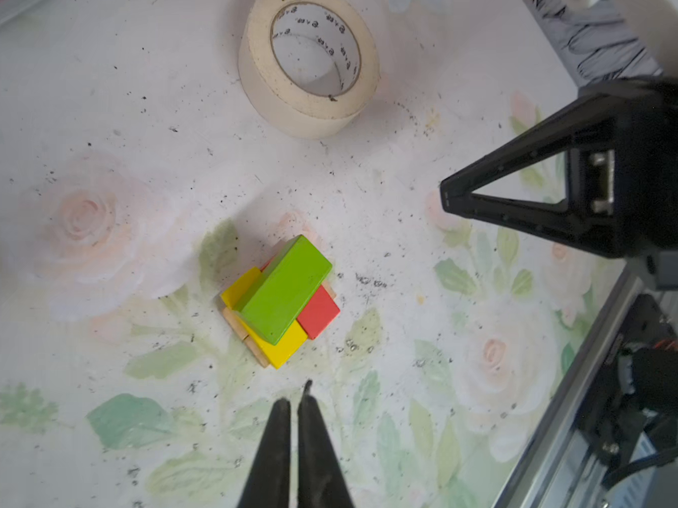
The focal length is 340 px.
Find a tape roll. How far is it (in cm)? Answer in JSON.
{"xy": [306, 57], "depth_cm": 31.6}
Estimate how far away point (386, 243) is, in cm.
31.0
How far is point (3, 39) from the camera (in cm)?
23.4
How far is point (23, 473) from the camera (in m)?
0.198
